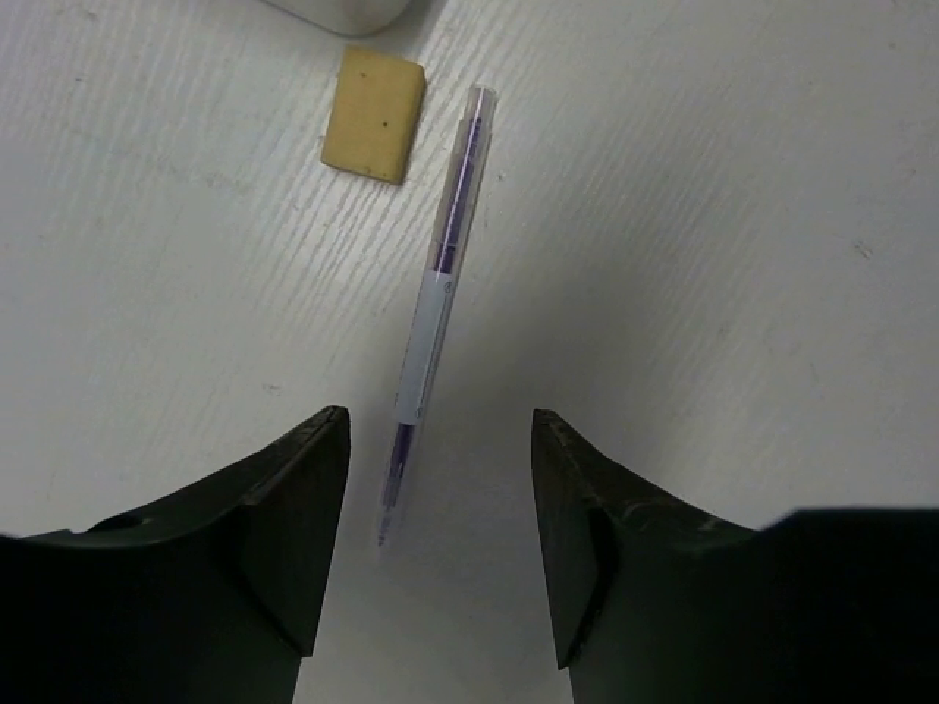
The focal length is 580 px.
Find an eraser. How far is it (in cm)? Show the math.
Pixel: (379, 91)
Opposite edges: (360, 174), (388, 55)
Apparent span = √((388 − 360)² + (174 − 55)²) = 122 px
Actual span ≈ 3.2 cm
Distance = focal length × actual span / apparent span = 580 × 3.2 / 122 = 15.2 cm
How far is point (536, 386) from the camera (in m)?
0.186
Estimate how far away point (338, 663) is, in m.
0.207
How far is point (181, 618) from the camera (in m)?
0.062
